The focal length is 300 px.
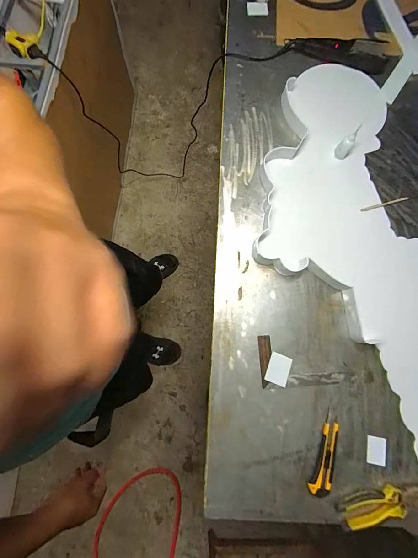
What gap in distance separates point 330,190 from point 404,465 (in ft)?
2.137

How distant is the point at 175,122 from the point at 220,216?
121.1cm

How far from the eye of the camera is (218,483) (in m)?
0.670

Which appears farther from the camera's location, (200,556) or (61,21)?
(200,556)

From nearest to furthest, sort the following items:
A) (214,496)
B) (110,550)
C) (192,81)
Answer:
(214,496), (110,550), (192,81)

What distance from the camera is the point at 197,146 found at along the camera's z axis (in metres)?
1.601

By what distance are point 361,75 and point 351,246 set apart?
548mm

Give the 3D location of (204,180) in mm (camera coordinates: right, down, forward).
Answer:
(-25, -564, 1605)

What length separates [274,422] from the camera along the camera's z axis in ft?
2.249

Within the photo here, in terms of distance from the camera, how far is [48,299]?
105 mm

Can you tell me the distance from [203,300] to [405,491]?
998 mm

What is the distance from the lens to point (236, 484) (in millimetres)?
670

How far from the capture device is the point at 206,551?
4.382ft

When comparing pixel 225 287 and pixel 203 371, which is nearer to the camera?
pixel 225 287

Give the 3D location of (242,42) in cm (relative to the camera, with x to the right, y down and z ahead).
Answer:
(10.9, -78.1, 88.6)

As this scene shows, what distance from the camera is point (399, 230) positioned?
0.776 meters

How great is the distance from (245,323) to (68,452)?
114.7 centimetres

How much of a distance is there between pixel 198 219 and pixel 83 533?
1473 mm

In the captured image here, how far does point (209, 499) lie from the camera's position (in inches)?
26.09

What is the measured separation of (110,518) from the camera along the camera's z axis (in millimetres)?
1385

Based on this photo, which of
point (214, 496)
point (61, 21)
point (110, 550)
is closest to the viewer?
point (214, 496)

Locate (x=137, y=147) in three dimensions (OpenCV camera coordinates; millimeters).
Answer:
(-413, -775, 1628)

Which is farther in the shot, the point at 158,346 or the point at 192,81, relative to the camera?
the point at 192,81
